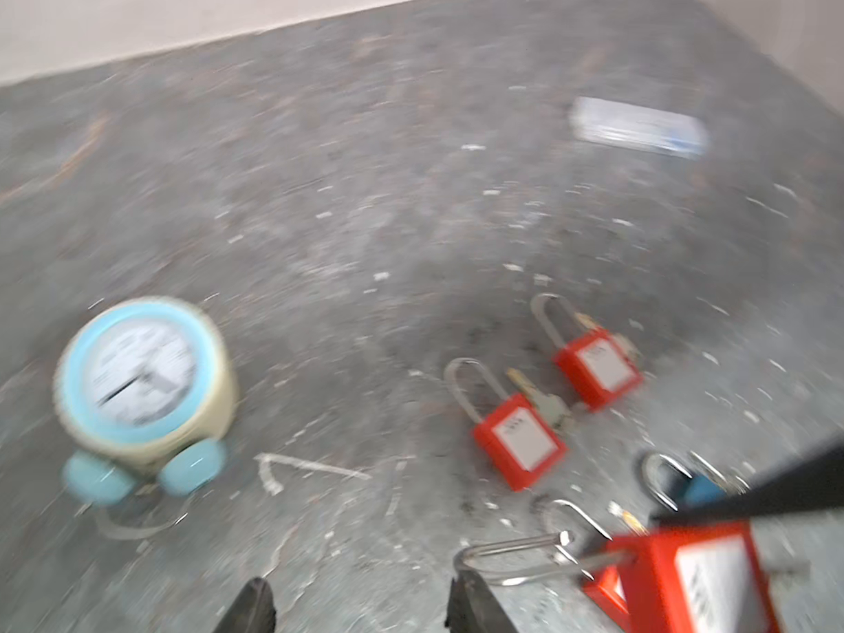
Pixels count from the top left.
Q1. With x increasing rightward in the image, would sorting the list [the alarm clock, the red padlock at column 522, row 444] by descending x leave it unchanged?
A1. no

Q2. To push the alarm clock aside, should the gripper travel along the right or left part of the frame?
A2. left

